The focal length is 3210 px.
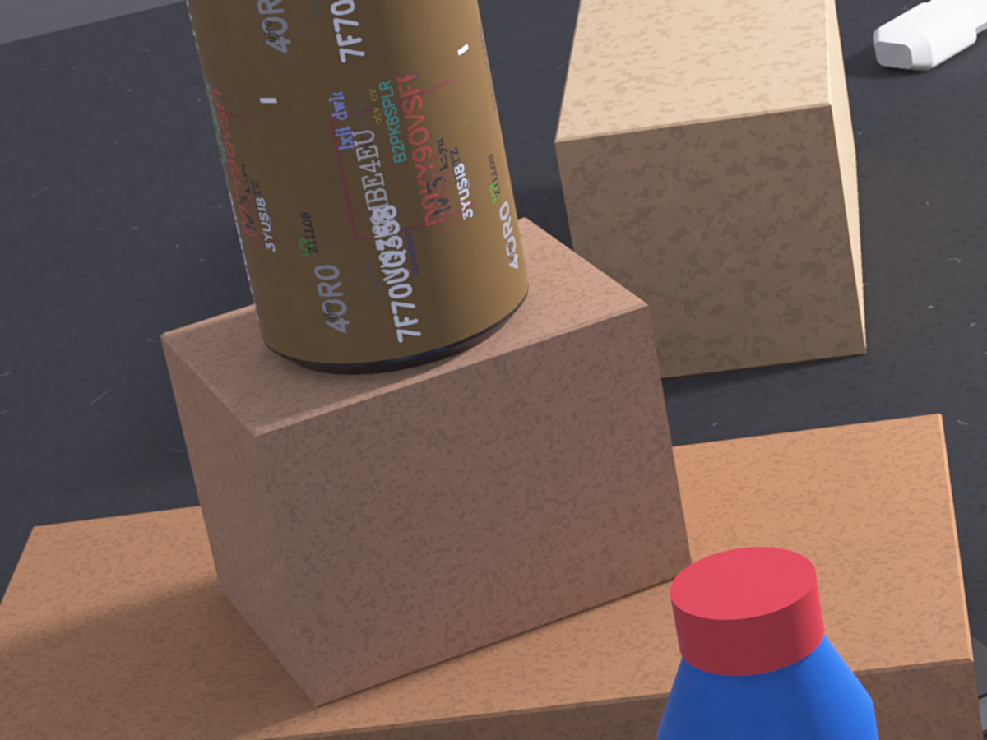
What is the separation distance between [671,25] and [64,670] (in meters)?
0.354

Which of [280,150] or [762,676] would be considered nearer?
[762,676]

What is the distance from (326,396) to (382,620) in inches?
2.27

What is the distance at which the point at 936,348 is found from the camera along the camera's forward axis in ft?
3.266

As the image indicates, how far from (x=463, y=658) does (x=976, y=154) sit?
425mm

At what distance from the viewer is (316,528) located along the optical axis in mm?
751

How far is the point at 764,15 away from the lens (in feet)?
3.444

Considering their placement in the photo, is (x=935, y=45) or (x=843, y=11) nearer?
(x=935, y=45)

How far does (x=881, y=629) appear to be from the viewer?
0.754m

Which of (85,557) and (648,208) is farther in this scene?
(648,208)

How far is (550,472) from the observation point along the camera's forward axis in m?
0.770

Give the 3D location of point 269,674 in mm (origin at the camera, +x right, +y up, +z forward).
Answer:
(-55, -75, 786)

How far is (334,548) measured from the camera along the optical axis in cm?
75.4

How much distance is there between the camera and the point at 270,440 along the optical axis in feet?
2.423

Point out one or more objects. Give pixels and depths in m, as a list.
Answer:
- plug (929, 34): 1.214 m

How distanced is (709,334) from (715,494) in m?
0.174

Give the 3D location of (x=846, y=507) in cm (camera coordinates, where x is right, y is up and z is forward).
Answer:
(8.9, -3.5, 81.3)

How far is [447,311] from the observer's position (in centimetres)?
74.7
